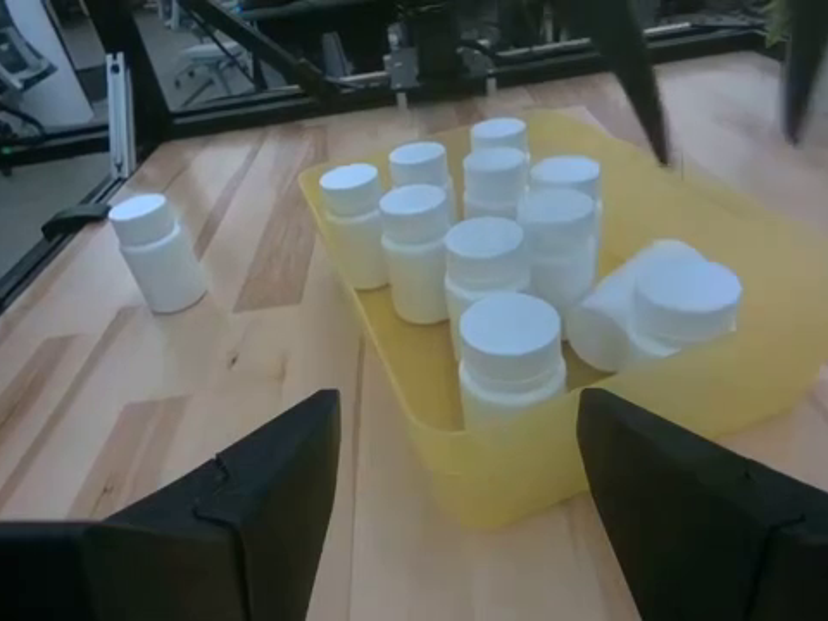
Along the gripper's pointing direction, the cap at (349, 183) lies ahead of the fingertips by 23.5 cm.
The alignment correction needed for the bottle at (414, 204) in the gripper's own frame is 0.8 cm left and 0.7 cm up.
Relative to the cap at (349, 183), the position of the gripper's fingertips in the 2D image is lower.
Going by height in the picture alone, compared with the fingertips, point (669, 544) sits lower.
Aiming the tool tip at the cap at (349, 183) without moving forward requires 4.6 cm left and 1.2 cm up.
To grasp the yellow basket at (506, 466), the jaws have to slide right.
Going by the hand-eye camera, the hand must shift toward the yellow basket down.
